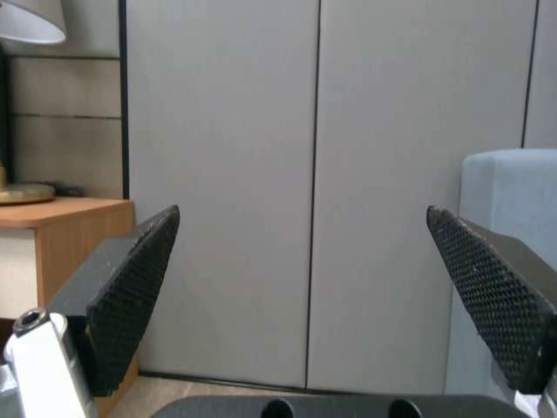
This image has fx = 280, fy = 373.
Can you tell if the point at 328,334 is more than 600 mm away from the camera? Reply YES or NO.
YES
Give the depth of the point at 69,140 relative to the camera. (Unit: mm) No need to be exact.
around 864 mm
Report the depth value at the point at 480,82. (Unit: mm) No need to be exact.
around 708 mm
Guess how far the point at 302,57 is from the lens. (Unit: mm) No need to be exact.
around 756 mm
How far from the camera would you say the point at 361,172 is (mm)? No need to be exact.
around 782 mm
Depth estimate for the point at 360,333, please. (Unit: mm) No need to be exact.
around 855 mm
